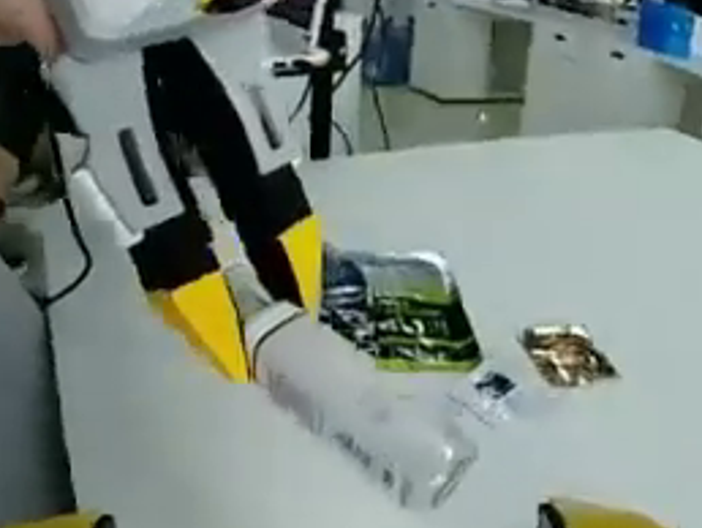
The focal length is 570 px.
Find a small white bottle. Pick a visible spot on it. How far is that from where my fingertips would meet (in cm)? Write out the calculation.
Where the fingertips would meet: at (374, 497), depth ≈ 12.8 cm
Small white bottle: at (406, 442), depth ≈ 16.9 cm
Forward = object depth − fingertip depth = 16.9 − 12.8 = 4.1 cm
Right of the fingertips ≈ 1.3 cm
Down from the fingertips ≈ 0.0 cm
Straight-line distance = √(forward² + right² + down²) = √(4.1² + 1.3² + 0.0²) = 4.3 cm
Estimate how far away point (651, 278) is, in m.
0.497
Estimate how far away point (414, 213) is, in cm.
59.5
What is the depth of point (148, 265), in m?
0.181
